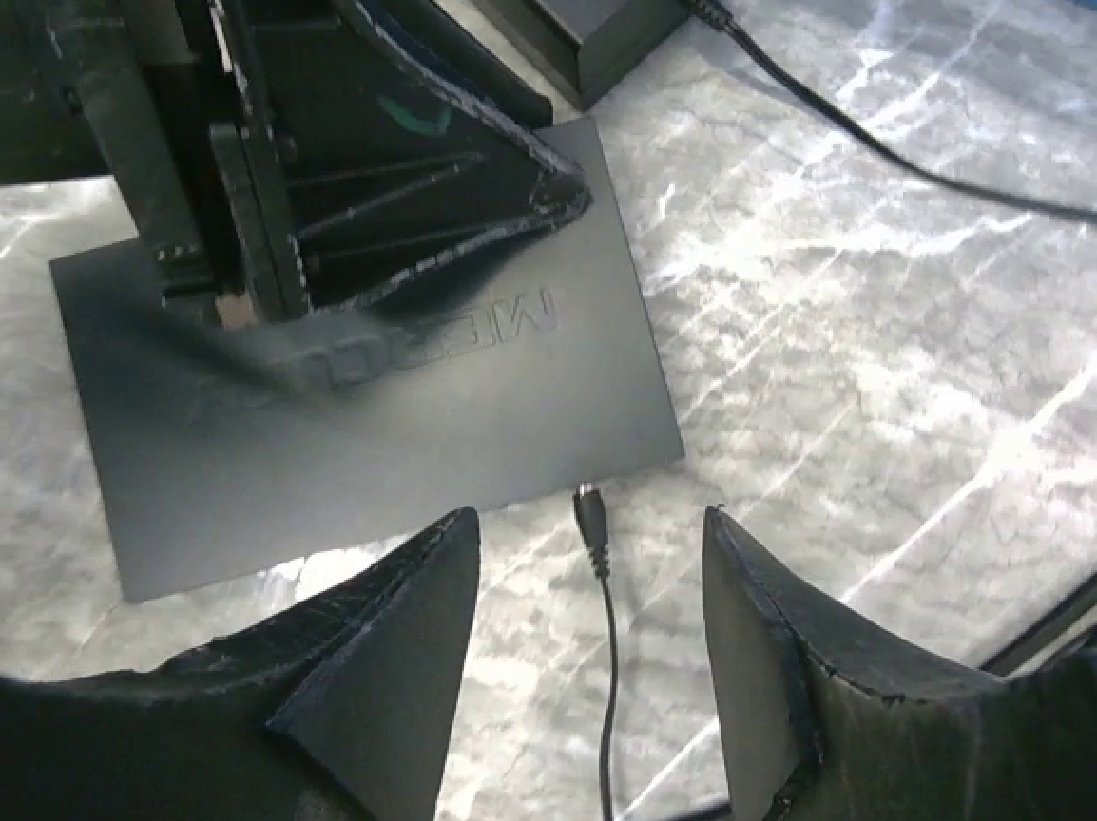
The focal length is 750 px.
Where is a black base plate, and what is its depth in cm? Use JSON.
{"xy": [263, 447], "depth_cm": 20.5}
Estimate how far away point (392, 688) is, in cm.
9.5
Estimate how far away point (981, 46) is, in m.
0.232
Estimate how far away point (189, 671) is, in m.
0.071
